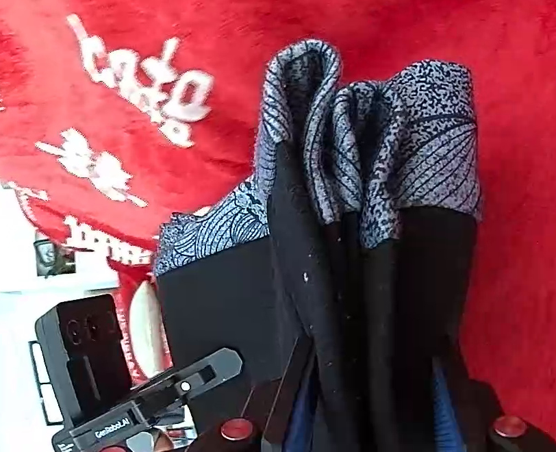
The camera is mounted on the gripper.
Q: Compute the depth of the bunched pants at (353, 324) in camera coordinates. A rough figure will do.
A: 11cm
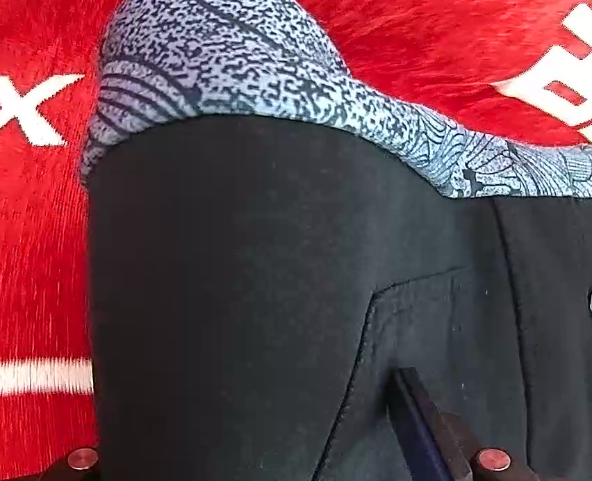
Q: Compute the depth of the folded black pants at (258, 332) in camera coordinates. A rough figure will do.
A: 8cm
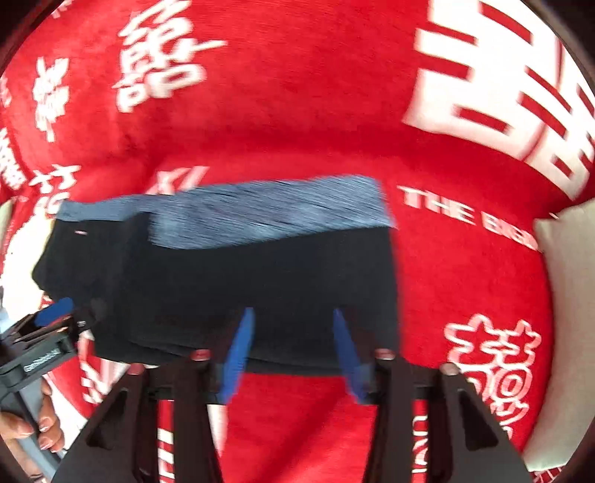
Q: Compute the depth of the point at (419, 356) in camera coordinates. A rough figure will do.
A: 16cm
